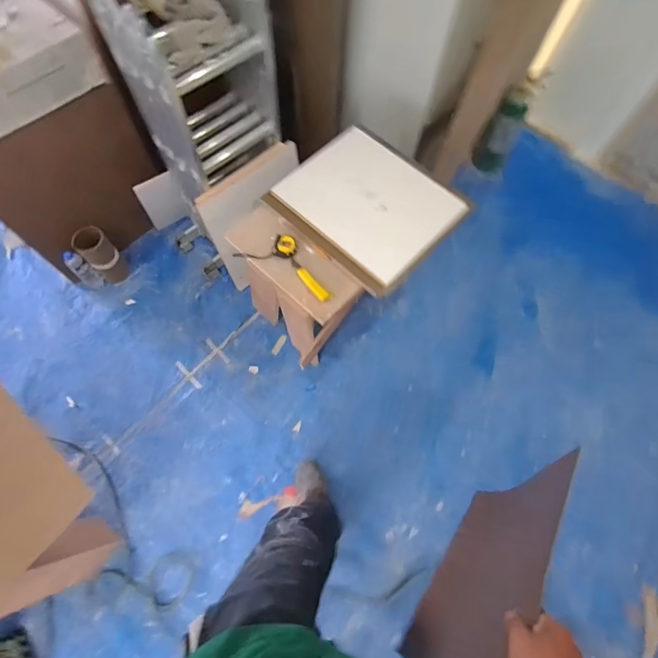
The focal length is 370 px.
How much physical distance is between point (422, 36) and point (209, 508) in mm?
1715

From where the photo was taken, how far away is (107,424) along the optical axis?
1.443 meters

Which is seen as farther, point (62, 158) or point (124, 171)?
point (124, 171)

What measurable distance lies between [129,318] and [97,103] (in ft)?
2.638

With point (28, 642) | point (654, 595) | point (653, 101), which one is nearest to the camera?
point (28, 642)

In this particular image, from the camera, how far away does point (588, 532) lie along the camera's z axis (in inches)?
53.81

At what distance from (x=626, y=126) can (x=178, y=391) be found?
7.992 ft

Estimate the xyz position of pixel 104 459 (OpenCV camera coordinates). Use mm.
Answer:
(-825, 478, 1375)

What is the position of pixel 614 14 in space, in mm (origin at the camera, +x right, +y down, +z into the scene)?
(1253, -1380, 1646)

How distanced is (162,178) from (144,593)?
1.522 meters

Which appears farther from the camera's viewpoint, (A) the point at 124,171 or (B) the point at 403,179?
(A) the point at 124,171

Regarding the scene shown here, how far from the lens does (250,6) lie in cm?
106.3

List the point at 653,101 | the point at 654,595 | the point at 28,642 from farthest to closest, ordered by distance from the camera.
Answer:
the point at 653,101, the point at 654,595, the point at 28,642

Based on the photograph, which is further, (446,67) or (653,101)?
(653,101)

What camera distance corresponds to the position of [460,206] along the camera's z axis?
1.138 meters

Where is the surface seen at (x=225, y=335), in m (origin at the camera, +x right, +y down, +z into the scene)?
(-0.442, 0.029, 1.600)

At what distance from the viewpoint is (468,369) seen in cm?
155.2

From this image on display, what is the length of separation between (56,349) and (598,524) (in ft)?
7.240

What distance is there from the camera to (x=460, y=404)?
1.506 metres

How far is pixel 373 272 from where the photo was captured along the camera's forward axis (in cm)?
111.7

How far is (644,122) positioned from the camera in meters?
1.780

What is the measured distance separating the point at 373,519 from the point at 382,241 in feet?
3.170

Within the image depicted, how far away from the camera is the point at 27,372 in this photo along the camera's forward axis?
1.478 meters
